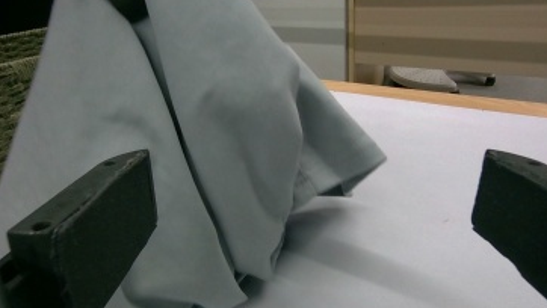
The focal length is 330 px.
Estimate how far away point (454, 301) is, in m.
0.196
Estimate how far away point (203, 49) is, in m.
0.161
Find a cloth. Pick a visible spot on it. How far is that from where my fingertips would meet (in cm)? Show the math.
Where the fingertips would meet: pixel (309, 157), depth ≈ 11.2 cm
Cloth: pixel (280, 148), depth ≈ 17.7 cm
Ahead = object depth - fingertip depth = 17.7 - 11.2 = 6.5 cm
Right of the fingertips ≈ -1.1 cm
Down from the fingertips ≈ -0.1 cm
Straight-line distance = sqrt(ahead^2 + right^2 + down^2) = sqrt(6.5^2 + (-1.1)^2 + (-0.1)^2) = 6.6 cm
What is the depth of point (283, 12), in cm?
162.6
